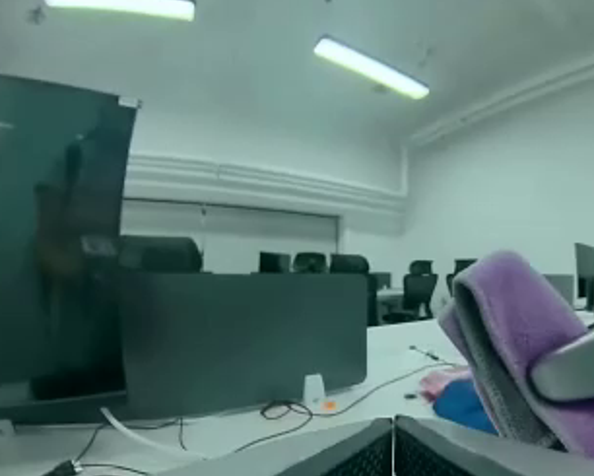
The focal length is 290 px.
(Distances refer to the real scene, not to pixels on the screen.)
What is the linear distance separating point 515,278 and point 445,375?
52.2cm

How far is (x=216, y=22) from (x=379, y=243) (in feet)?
10.552

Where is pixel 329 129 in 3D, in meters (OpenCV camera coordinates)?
(0.354, -1.360, 3.630)

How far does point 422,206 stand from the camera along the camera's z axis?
11.820ft

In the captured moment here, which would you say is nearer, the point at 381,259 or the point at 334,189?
the point at 334,189

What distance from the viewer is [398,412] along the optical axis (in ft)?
1.487

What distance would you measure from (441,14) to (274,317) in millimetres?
3109

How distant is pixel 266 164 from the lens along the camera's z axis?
11.158ft

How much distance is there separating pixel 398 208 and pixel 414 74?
5.883ft

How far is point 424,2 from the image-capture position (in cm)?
216.3

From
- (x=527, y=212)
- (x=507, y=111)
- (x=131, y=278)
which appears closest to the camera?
(x=131, y=278)

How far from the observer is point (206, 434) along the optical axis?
42.6cm

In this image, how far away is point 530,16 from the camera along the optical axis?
1860 mm

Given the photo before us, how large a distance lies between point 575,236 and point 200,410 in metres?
2.941

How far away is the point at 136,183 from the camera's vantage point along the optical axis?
3.206 m

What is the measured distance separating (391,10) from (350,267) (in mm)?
2401

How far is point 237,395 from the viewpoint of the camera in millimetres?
497

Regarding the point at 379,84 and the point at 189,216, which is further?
the point at 189,216

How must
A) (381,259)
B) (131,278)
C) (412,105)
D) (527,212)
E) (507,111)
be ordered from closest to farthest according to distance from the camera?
(131,278) → (527,212) → (507,111) → (412,105) → (381,259)

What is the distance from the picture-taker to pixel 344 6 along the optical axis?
7.895 ft

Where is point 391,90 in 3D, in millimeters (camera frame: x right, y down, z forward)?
(1027, -1795, 3252)

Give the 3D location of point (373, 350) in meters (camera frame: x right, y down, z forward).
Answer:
(0.236, 0.365, 0.883)
